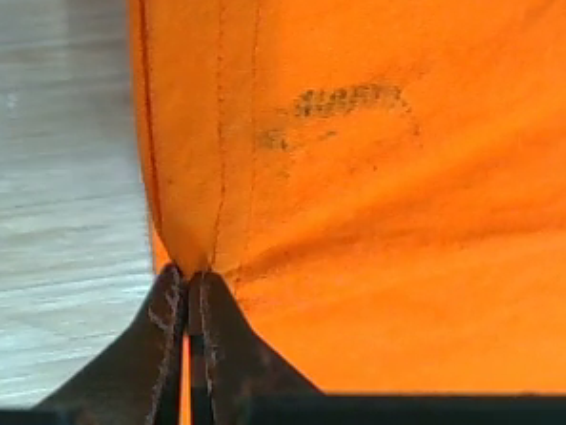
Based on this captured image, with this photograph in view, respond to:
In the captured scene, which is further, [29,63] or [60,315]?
[60,315]

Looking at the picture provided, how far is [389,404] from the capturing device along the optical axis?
35 millimetres

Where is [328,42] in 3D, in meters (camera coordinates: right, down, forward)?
(0.009, -0.035, 0.157)

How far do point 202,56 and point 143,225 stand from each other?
0.05 metres

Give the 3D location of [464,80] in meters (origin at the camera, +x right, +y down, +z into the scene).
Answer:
(0.040, -0.029, 0.170)

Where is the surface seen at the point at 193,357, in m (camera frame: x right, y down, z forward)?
(-0.012, 0.019, 0.101)

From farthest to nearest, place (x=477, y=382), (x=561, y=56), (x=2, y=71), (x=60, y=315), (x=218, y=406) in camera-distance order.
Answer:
(x=477, y=382) > (x=60, y=315) > (x=561, y=56) > (x=2, y=71) > (x=218, y=406)

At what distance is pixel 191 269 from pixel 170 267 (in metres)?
0.04

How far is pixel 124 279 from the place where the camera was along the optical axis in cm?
18.8

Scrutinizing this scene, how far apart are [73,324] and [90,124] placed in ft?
0.20

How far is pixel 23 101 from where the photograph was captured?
0.15 meters

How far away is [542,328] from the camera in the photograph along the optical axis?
8.89 inches

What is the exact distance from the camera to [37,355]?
19.8cm

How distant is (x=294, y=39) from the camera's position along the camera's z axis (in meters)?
0.15

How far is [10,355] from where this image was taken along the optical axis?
19.6 centimetres

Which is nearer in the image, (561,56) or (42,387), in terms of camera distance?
(561,56)

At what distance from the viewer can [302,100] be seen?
6.43 inches

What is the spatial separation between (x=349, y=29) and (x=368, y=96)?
0.02 m

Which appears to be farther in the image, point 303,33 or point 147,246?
point 147,246

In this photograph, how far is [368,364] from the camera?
0.22 metres

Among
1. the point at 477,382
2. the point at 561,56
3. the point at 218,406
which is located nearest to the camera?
the point at 218,406

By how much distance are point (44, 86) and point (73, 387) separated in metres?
0.08

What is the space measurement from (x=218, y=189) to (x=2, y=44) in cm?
5.7
